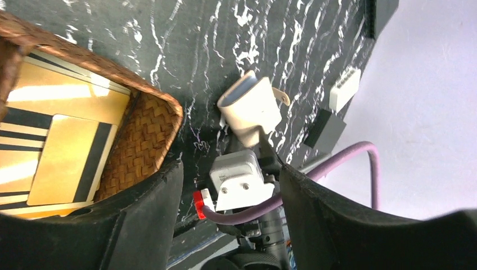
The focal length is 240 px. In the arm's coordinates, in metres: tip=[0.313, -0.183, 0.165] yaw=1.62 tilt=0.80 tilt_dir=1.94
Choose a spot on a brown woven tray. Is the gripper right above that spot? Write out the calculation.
Brown woven tray: at (153, 115)
Going straight down, the gripper lands at: (125, 89)
Gap right in the picture ≈ 0.003 m
Gap up in the picture ≈ -0.012 m
Picture right, in the arm's axes = (cos(yaw), sin(yaw)) = (cos(1.62), sin(1.62)) = (-0.049, 0.999)
Picture up, in the arm's axes = (-sin(yaw), cos(yaw)) = (-0.999, -0.049)
Move = gap right * picture right + gap up * picture up = 0.003 * (-0.049, 0.999) + (-0.012) * (-0.999, -0.049) = (0.012, 0.004) m
New position = tip + move = (0.313, -0.183) + (0.012, 0.004) = (0.325, -0.179) m
Distance to move = sqrt(0.012^2 + 0.004^2) = 0.013 m
Lined up (within 0.02 m)? 0.013 < 0.02, so yes
